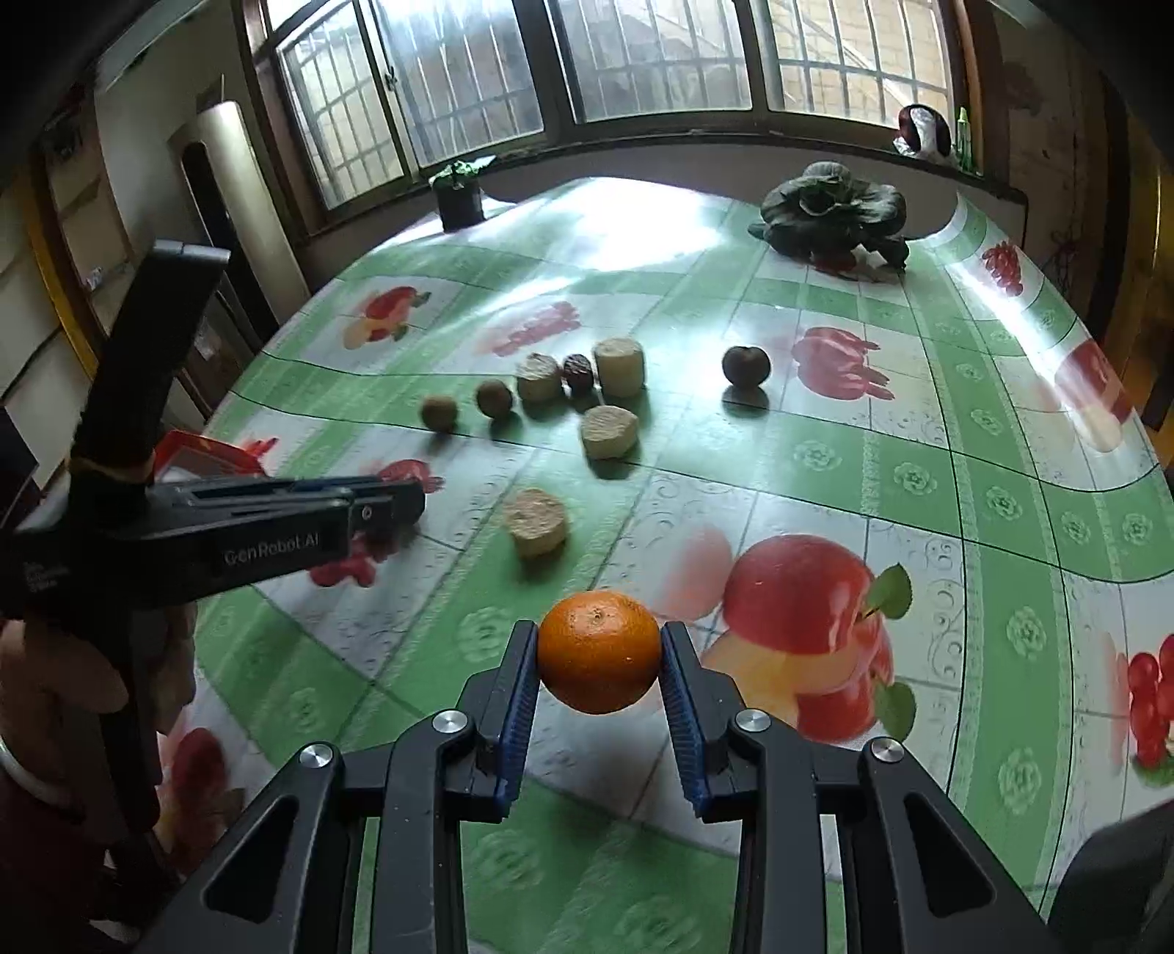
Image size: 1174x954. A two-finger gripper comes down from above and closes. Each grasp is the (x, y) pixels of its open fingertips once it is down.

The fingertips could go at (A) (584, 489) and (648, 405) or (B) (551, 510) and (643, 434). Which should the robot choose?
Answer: A

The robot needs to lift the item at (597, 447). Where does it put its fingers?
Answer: [[561, 450], [661, 430]]

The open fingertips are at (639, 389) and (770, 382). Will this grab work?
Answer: No

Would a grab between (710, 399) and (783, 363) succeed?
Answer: Yes

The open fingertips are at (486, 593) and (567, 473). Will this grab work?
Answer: Yes

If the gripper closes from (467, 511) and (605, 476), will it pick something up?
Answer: No

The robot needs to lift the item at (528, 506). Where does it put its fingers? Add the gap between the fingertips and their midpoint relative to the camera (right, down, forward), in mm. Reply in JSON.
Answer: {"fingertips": [[489, 553], [594, 509]], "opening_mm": 47, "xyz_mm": [-20, 4, 185]}

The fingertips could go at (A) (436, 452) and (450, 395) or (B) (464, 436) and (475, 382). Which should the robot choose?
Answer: A

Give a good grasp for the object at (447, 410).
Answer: [[431, 452], [454, 395]]

